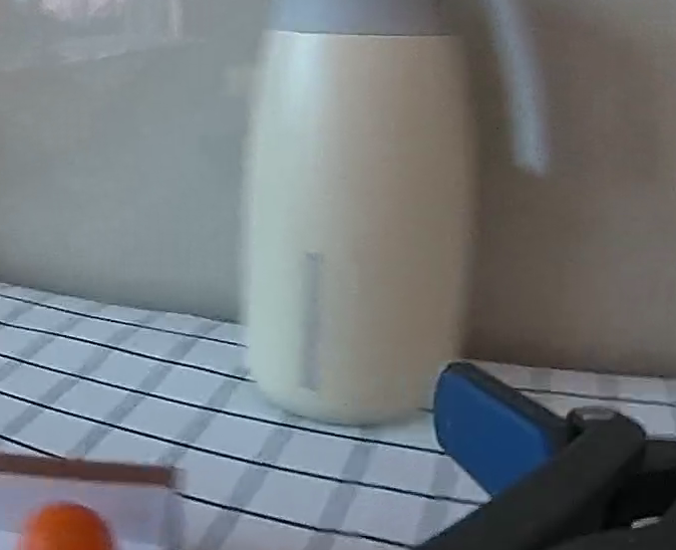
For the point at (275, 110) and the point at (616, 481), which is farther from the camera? The point at (275, 110).
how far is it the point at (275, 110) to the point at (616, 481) 334 millimetres.
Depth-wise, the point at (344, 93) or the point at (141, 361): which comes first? The point at (344, 93).
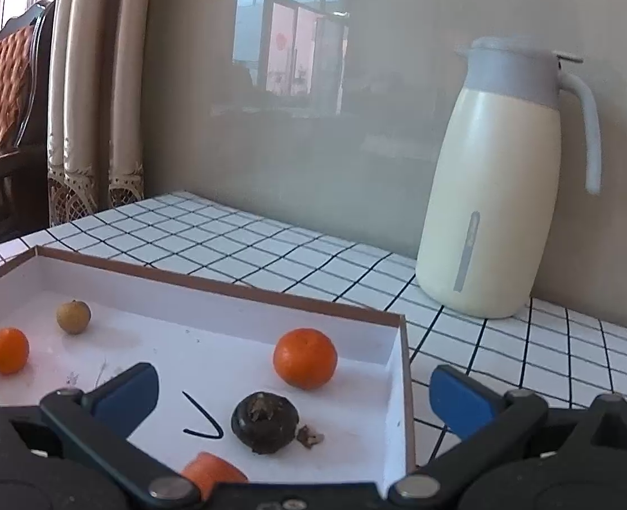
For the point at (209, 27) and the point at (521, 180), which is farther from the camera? The point at (209, 27).
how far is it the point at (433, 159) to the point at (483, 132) 143 millimetres.
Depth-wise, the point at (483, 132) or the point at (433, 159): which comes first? The point at (483, 132).
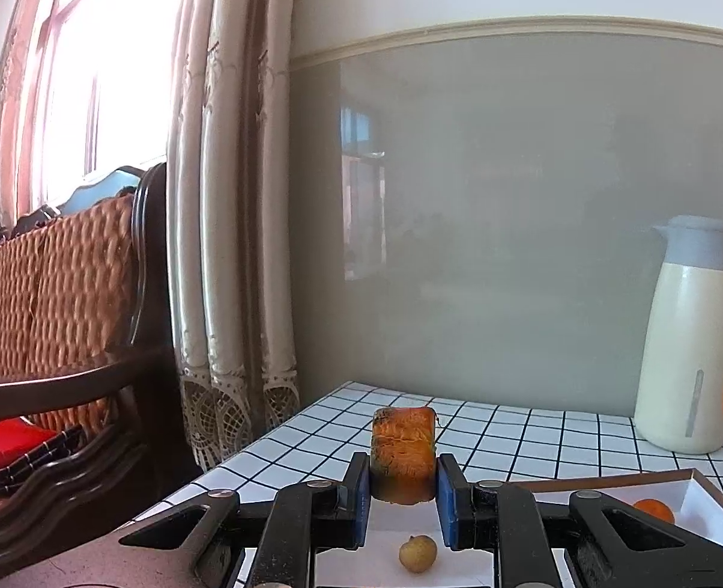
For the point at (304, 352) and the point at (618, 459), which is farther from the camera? The point at (304, 352).
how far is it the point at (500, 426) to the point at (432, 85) 493 millimetres.
